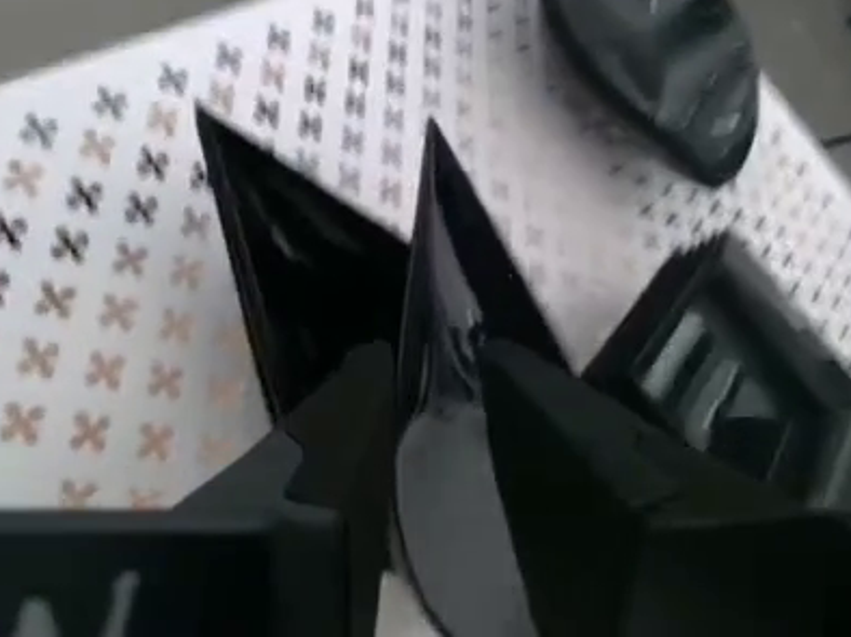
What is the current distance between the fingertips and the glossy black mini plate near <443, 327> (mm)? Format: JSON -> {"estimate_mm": 8}
